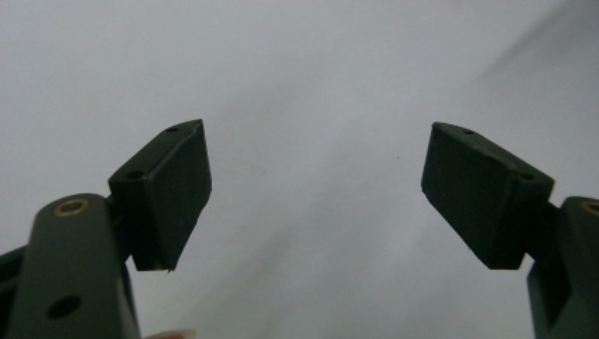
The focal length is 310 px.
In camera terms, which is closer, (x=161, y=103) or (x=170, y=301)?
(x=170, y=301)

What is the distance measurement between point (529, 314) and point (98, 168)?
227 millimetres

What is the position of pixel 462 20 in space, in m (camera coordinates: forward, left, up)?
(0.204, -0.111, 0.100)

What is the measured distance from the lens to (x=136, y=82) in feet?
0.636

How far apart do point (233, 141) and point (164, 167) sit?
3.85 inches

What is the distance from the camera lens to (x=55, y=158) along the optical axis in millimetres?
174

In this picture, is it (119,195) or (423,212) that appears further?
(423,212)

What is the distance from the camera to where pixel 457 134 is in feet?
0.311

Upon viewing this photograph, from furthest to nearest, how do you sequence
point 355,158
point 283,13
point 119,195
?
point 283,13 → point 355,158 → point 119,195

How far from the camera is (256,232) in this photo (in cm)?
15.3

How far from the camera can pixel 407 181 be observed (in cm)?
16.1

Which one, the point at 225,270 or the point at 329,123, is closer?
the point at 225,270

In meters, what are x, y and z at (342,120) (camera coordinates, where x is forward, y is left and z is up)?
(0.177, -0.026, 0.028)

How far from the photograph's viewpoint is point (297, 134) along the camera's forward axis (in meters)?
0.174

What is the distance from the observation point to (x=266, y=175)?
6.50 inches

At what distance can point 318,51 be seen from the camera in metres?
0.198

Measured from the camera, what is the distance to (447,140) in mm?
97

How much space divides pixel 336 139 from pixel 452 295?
0.313 ft

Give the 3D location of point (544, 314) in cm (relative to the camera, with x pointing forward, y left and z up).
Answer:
(6.5, -5.3, -3.1)

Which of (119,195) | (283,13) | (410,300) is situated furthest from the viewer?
(283,13)

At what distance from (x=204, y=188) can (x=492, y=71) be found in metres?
0.186

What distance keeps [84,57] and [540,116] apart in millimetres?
288

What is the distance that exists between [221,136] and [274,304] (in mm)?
95
